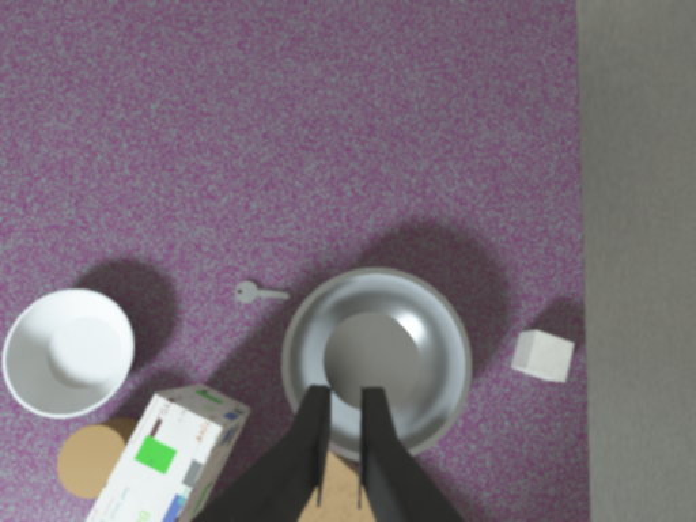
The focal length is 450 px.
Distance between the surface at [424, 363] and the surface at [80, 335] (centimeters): 26.9
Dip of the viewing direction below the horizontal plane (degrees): 78
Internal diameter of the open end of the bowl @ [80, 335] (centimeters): 8.7
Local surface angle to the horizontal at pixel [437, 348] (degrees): 49
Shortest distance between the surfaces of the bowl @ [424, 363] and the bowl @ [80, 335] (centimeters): 11.0
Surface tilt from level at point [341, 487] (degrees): 0
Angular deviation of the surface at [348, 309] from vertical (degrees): 51
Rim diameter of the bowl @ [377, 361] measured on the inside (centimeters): 12.4
